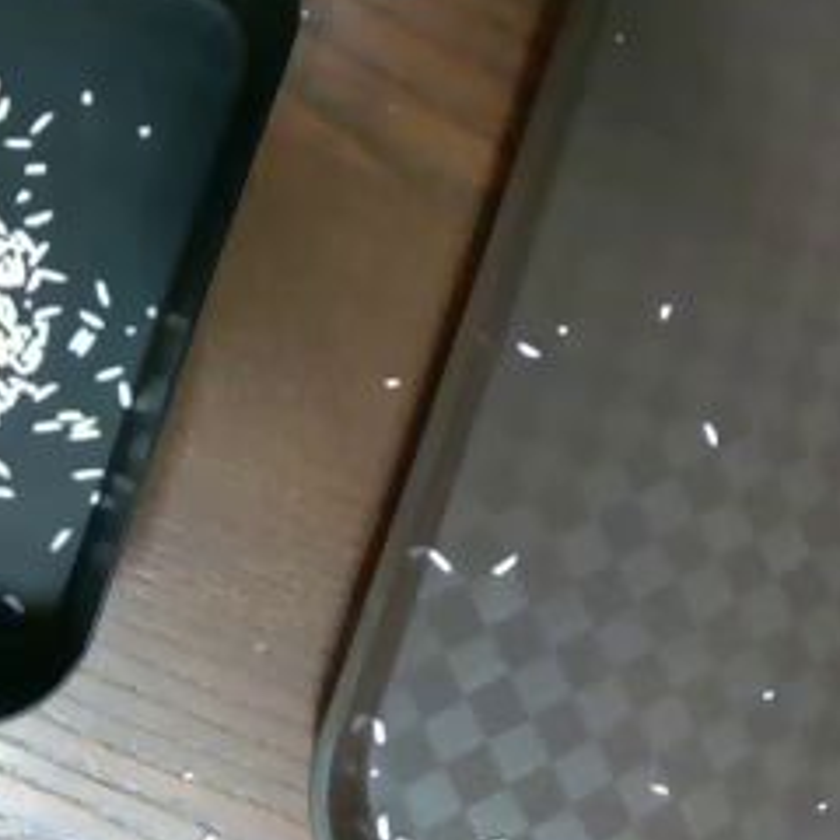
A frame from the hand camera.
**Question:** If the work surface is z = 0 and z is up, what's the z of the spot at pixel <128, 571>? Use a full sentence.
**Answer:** The spot at pixel <128, 571> is 0 millimeters above the work surface.

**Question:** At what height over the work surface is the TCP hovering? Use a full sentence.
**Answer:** The fingertips are 191 millimeters off the work surface.

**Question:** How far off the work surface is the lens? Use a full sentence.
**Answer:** The lens's height over the work surface is 287 millimeters.

